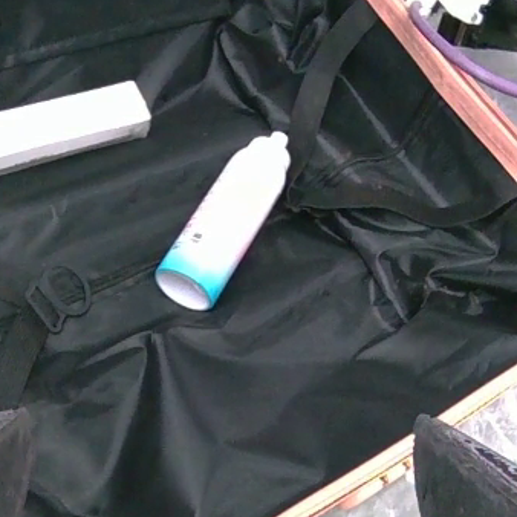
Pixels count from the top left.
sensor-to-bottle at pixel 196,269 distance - 43.0 centimeters
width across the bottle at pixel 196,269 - 4.2 centimeters
